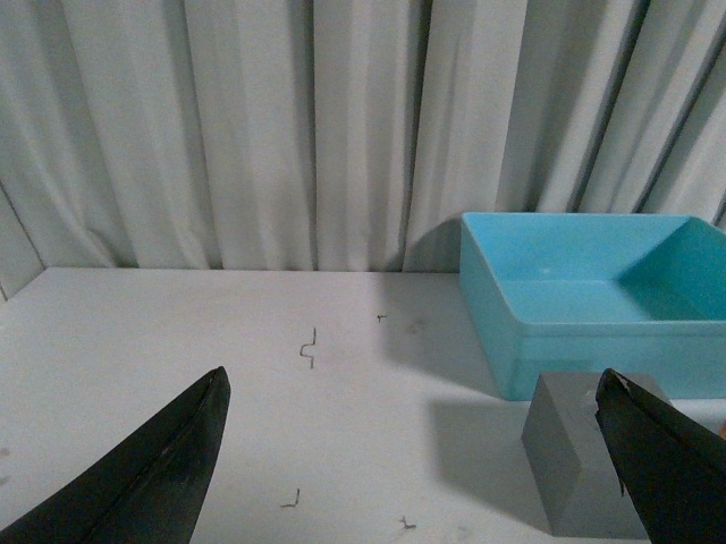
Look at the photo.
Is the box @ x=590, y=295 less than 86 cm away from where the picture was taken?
Yes

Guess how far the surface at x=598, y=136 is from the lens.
Roughly 55.2 cm

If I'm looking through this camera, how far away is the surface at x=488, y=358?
Roughly 49.0 cm

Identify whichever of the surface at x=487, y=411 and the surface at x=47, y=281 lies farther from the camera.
The surface at x=47, y=281

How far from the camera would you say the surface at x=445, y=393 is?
Roughly 44.9 cm

